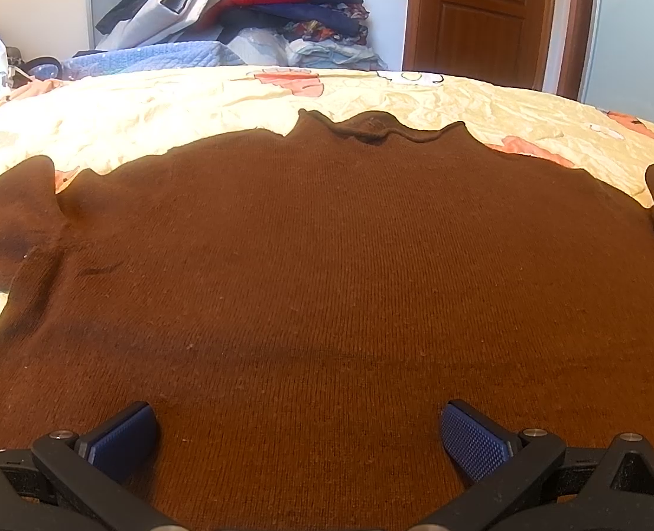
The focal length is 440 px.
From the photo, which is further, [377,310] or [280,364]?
[377,310]

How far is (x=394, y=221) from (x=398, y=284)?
5.9cm

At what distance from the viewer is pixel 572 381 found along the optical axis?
16.0 cm

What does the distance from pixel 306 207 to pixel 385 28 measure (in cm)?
237.7

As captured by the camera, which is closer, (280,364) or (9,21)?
(280,364)

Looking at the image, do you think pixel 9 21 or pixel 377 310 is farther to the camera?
pixel 9 21

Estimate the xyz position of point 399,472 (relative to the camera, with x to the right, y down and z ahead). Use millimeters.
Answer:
(23, 64, 127)

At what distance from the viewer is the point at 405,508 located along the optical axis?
0.12 metres

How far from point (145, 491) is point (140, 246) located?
13.9 cm

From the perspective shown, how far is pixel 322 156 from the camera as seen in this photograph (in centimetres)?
32.6

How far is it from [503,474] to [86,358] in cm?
15.2

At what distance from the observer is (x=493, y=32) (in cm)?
224.4

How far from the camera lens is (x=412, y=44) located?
2277mm

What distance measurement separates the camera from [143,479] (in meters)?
0.12

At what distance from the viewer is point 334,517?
0.372ft

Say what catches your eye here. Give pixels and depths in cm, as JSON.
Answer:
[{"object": "brown knit sweater", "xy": [352, 275], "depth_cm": 21.0}, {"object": "yellow bedspread", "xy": [163, 104], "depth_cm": 44.7}]

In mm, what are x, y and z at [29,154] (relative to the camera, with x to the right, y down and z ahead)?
(-279, -113, 344)

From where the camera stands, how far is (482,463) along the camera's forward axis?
0.10m
